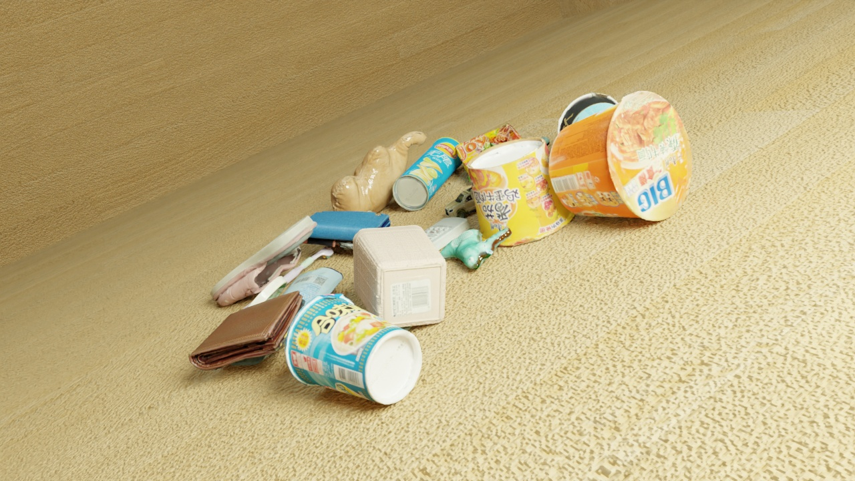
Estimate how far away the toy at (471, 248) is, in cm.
80.0
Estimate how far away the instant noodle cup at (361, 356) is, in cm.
59.6
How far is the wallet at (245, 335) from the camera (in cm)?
74.5
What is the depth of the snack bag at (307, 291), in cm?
81.4
